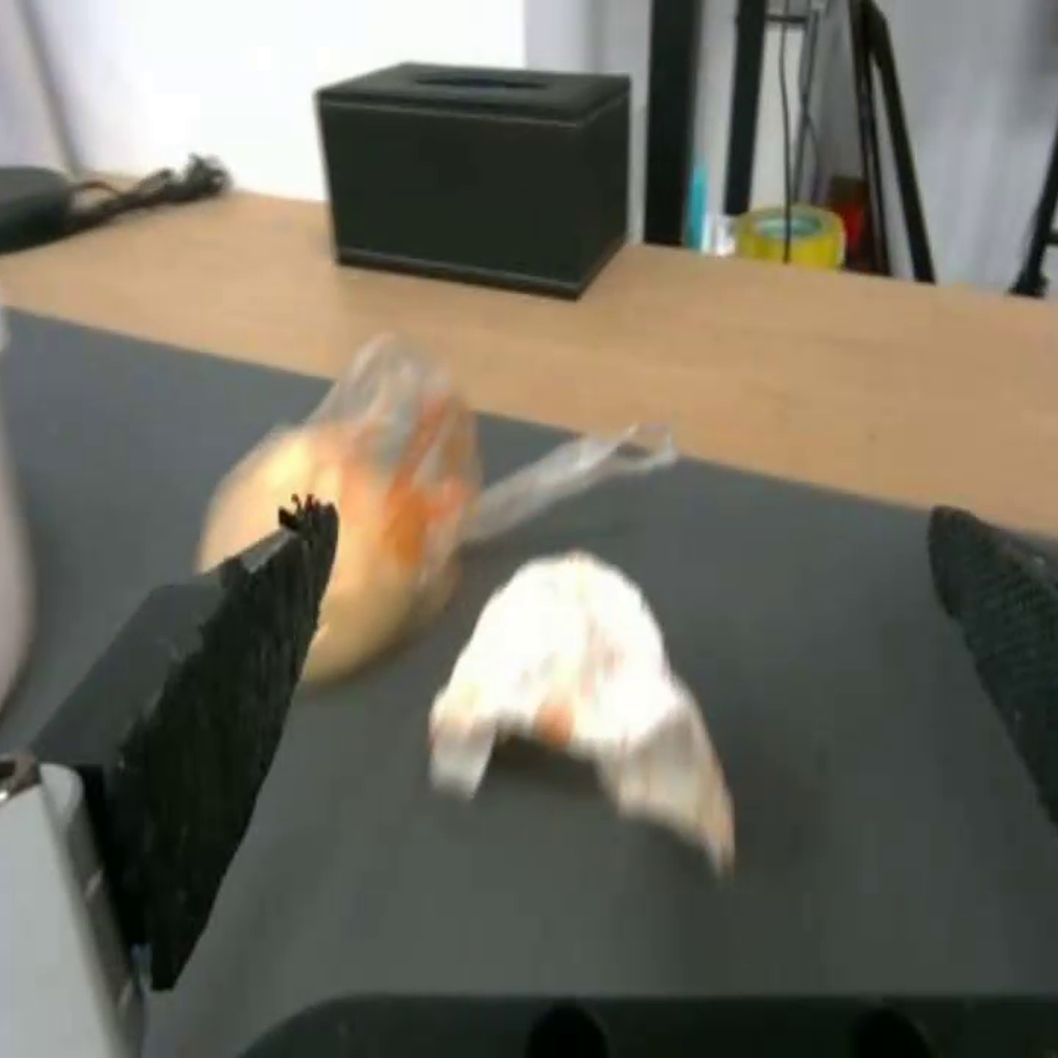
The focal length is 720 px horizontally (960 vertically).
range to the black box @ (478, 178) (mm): 481
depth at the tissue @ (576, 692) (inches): 8
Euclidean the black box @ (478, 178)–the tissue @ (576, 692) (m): 0.36
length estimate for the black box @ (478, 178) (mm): 221
